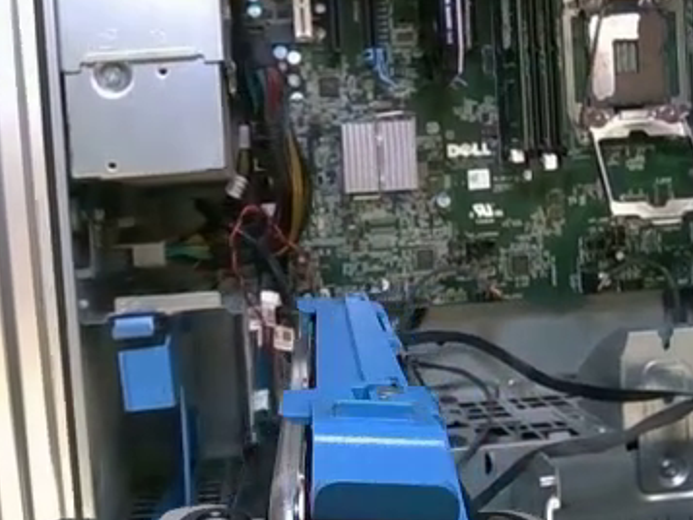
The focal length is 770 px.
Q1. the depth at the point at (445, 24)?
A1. About 15.7 inches.

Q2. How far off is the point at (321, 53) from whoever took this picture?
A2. About 18.0 inches.

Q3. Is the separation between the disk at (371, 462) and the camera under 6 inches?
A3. Yes.

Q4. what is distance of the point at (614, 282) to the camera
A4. About 19.3 inches.

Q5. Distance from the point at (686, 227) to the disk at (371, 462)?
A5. About 17.6 inches.

